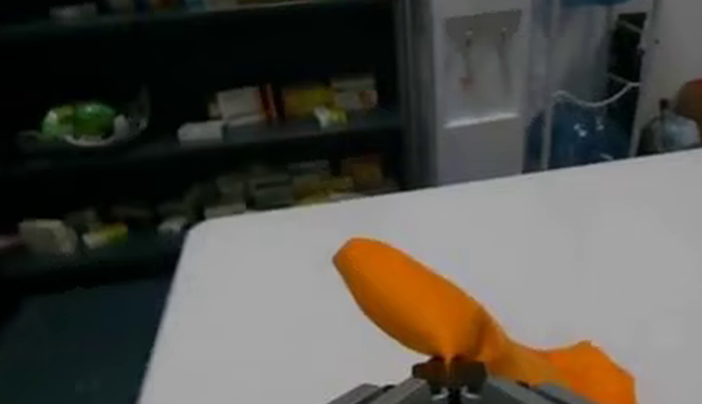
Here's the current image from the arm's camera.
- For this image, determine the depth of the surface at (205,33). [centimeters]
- approx. 183.1 centimeters
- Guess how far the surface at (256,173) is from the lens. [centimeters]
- approx. 198.9 centimeters
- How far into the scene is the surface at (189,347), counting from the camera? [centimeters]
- approx. 47.5 centimeters
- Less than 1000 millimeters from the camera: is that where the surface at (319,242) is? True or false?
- true
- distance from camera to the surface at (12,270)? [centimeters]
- approx. 186.9 centimeters
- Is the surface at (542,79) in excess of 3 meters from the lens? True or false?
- false
